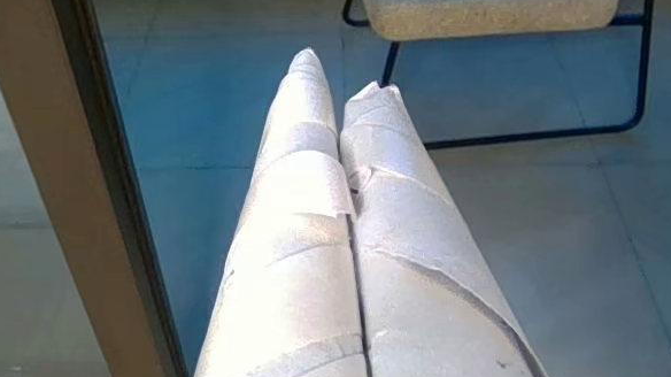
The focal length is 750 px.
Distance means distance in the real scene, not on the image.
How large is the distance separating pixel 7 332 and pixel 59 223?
300mm

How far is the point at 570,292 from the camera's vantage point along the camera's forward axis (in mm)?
1302

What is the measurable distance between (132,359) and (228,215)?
56.1 centimetres

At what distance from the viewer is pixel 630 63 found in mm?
1690

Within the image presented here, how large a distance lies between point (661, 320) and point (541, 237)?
23.6 cm

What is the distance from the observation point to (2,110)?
691 millimetres

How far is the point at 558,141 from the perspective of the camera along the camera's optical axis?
1.541 metres

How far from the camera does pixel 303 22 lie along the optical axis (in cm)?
197.1

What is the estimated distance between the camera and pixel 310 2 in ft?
6.650

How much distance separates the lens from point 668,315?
1.265 m

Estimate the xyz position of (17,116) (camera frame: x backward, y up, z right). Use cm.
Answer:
(-67.3, 6.7, -29.8)

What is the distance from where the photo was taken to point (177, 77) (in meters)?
1.804

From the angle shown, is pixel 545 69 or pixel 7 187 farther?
pixel 545 69

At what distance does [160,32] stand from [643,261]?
1284 millimetres

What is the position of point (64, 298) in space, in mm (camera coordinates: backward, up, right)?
(-908, -139, -338)

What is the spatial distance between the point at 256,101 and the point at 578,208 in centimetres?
75.1

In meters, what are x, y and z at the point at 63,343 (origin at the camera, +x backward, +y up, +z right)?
(-0.985, -0.211, -0.369)

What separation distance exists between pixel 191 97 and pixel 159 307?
92.0 cm

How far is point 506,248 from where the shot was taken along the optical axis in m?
1.366

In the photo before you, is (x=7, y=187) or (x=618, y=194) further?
(x=618, y=194)
